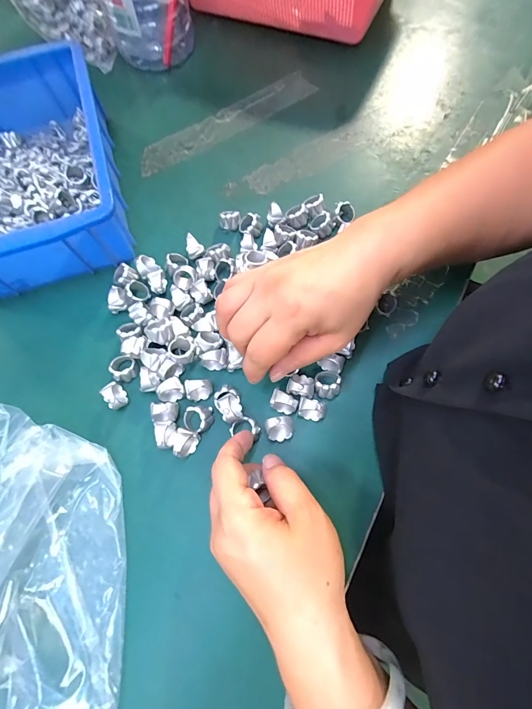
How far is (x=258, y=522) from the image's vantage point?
0.643 ft

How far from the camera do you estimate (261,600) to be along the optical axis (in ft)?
0.62

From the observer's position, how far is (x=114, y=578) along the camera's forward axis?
24.7 cm

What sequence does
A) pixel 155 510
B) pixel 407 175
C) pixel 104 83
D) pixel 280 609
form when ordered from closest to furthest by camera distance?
pixel 280 609
pixel 155 510
pixel 407 175
pixel 104 83

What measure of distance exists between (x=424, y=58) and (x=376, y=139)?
0.467ft

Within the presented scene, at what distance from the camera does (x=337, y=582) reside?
187 mm

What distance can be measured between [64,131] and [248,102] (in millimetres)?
213

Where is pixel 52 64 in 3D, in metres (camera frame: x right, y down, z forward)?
(-0.221, -0.301, 0.360)

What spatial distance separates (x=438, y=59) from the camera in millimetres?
419

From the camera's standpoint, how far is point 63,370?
1.022ft

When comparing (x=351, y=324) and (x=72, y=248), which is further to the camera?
(x=72, y=248)

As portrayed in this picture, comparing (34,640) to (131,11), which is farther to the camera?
(131,11)

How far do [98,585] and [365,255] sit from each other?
0.29 m

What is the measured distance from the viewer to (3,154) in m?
0.37

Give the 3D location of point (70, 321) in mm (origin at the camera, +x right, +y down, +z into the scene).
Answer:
(-185, -32, 328)

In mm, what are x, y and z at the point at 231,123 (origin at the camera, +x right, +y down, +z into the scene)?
(-39, -267, 400)

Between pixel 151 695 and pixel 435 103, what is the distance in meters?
0.60

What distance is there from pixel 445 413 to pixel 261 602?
144 millimetres

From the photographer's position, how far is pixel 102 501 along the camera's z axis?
0.853ft

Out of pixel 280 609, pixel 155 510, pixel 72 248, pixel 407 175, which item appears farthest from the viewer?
pixel 407 175

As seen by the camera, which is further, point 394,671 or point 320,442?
point 320,442

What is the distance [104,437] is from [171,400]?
61mm

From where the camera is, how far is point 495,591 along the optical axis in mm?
143
